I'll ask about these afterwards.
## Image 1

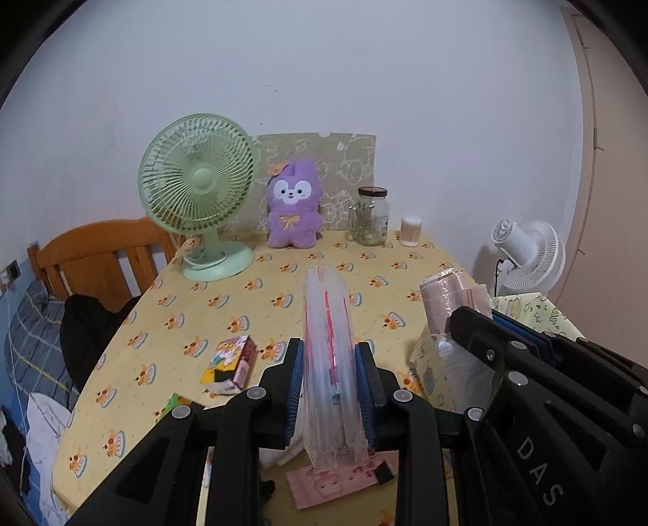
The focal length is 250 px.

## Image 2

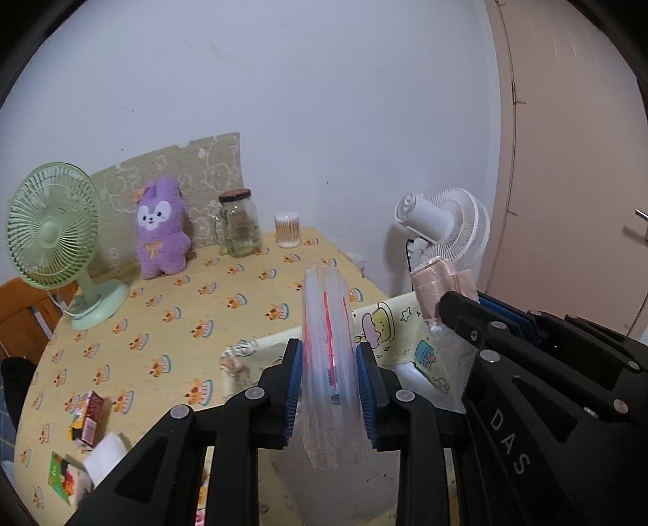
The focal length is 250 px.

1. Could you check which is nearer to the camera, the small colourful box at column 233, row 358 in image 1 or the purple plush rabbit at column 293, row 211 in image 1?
the small colourful box
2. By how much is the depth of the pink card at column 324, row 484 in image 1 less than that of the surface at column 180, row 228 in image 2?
31.2 cm
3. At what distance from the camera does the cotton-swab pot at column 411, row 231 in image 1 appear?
~60.5 cm
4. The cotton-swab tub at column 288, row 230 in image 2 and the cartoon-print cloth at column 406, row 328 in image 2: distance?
~38.7 cm
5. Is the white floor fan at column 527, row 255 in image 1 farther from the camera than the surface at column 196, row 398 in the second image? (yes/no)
yes
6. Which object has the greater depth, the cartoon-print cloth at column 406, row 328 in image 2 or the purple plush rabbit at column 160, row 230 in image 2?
the purple plush rabbit
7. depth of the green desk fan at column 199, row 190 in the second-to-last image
~34.7 cm
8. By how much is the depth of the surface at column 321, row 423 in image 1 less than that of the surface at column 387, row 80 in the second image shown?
45.8 cm
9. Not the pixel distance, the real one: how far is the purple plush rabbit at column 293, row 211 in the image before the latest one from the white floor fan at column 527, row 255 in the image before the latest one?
~71.9 cm
